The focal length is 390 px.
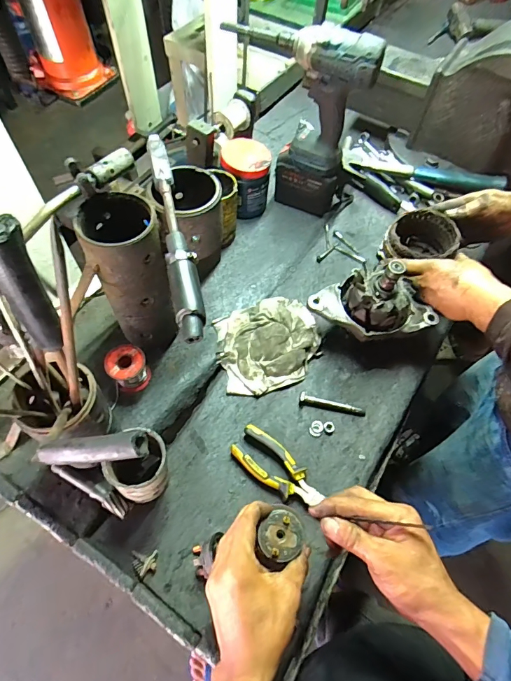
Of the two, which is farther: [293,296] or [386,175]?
[386,175]

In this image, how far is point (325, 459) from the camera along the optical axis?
0.565 meters

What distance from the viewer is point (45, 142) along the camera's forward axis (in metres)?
2.281

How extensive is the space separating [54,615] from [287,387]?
1.151m

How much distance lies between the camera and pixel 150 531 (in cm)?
49.7

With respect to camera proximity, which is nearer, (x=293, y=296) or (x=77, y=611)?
(x=293, y=296)

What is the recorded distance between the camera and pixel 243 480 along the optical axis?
53.9cm

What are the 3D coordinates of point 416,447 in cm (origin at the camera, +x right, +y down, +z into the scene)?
(55.8, 37.3, 135.3)

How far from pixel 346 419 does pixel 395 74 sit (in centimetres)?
70.8

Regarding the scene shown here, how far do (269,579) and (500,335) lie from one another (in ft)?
1.278

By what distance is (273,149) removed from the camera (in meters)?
0.908

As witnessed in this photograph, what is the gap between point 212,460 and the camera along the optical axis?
0.547 meters

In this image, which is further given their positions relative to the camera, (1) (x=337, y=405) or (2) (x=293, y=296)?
(2) (x=293, y=296)

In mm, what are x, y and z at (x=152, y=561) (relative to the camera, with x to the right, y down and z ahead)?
(-125, 267, 470)

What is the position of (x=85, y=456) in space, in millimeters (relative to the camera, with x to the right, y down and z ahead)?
(-115, 79, 264)

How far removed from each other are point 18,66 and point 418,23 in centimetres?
129.5

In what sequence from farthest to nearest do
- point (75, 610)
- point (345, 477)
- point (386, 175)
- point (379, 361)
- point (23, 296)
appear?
point (75, 610), point (386, 175), point (379, 361), point (345, 477), point (23, 296)

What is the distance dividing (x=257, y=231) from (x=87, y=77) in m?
0.456

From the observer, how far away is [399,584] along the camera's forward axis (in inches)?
13.37

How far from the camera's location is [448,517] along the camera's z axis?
762 mm

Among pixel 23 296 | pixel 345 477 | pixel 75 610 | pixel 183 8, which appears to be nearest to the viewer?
pixel 23 296

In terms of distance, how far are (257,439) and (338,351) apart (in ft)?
0.684

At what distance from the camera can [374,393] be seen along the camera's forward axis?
2.020 feet
